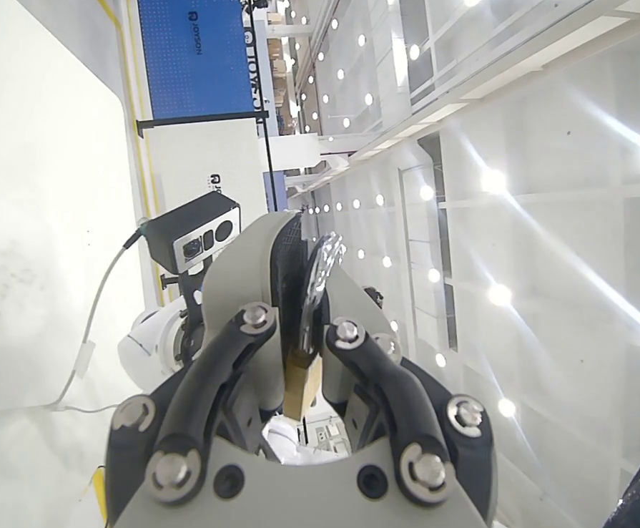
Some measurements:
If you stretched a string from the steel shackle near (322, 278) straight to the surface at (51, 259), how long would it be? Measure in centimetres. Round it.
about 41 centimetres

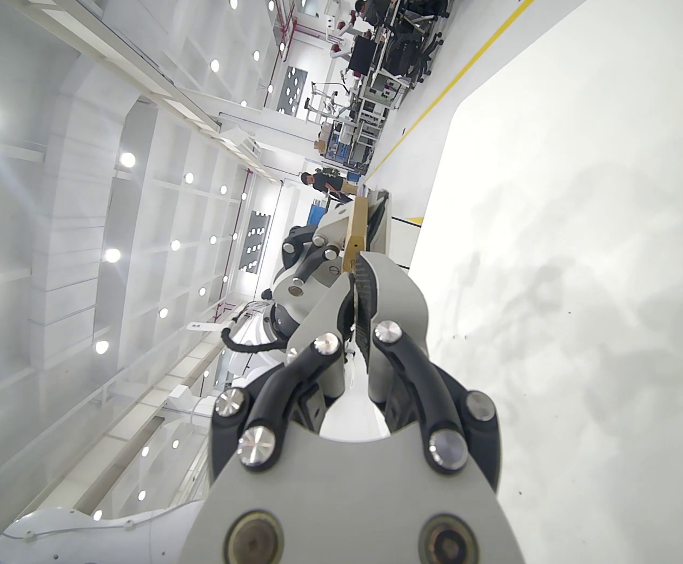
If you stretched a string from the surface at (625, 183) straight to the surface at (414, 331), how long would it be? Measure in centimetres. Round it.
about 19 centimetres

